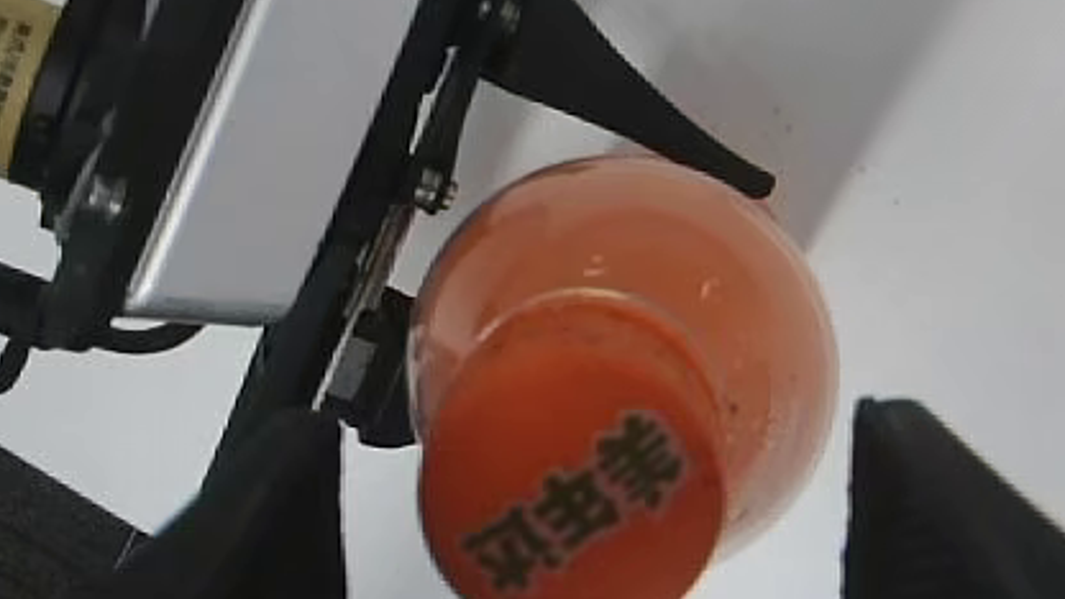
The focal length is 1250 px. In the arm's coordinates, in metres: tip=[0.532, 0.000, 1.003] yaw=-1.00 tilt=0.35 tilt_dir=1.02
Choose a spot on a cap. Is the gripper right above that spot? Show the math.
Cap: pixel (574, 479)
Spot straight below the gripper: (598, 503)
Offset right in the image ≈ -0.001 m
Offset up in the image ≈ 0.006 m
Image right, in the arm's axes = (cos(yaw), sin(yaw)) = (cos(-1.00), sin(-1.00)) = (0.540, -0.841)
Image up, in the arm's axes = (-sin(yaw), cos(yaw)) = (0.841, 0.540)
Move = offset right × image right + offset up × image up = -0.001 × (0.540, -0.841) + 0.006 × (0.841, 0.540) = (0.005, 0.004) m
New position = tip + move = (0.532, 0.000) + (0.005, 0.004) = (0.537, 0.004) m
Distance to move = √(0.005² + 0.004²) = 0.006 m
Lined up (within 0.02 m)? 0.006 < 0.02, so yes
